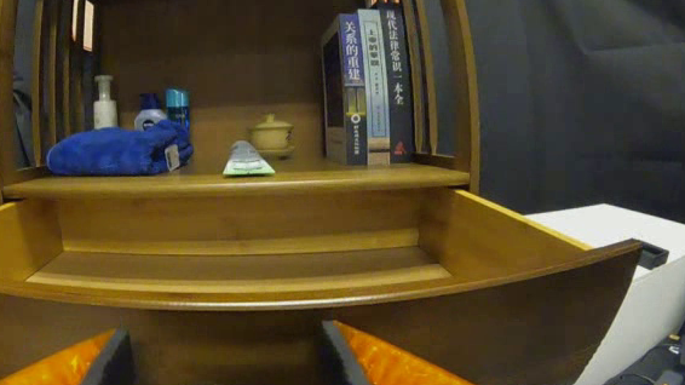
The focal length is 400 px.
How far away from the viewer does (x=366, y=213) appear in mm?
525

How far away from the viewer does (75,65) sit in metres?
0.514

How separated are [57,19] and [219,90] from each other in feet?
1.201

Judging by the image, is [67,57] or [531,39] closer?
[67,57]

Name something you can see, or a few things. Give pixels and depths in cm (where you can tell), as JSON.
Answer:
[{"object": "folded blue towel", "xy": [117, 150], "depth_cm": 45.8}, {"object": "white box", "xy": [644, 282]}, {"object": "small pale green packet", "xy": [247, 161]}]

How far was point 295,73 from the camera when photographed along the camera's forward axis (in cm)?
77.7

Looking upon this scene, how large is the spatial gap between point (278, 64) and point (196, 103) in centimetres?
19.3

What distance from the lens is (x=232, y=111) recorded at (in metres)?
0.759

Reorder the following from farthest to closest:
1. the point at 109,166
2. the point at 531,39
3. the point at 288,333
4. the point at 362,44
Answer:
the point at 531,39 → the point at 362,44 → the point at 109,166 → the point at 288,333

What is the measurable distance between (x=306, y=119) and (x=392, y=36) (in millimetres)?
293

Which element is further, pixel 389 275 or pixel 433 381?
pixel 389 275

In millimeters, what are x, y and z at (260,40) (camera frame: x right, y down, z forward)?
(-153, -358, 748)

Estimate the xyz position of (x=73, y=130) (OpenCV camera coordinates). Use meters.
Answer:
(-0.424, -0.115, 0.520)

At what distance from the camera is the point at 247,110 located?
0.766 meters

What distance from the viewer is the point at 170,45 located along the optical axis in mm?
703

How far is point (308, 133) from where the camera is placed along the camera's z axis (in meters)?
0.802

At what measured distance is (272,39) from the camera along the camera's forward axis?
0.753 metres

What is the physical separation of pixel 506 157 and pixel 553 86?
1.425 feet
